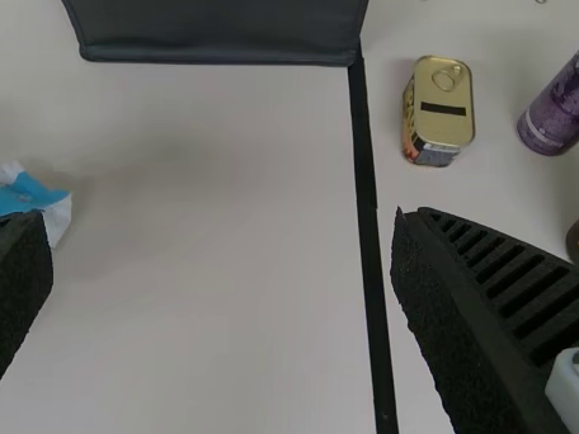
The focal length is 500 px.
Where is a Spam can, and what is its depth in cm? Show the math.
Position in the image: (438, 99)
Edge pixels: (438, 57), (438, 166)
Span in the image = 166 - 57 = 109 px
Real span: about 10.9 cm
Depth = focal length * real span / span in the image = 500 * 10.9 / 109 = 50.0 cm
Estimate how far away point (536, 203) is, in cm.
47.6
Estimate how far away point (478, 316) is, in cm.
7.8
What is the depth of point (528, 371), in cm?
6.7
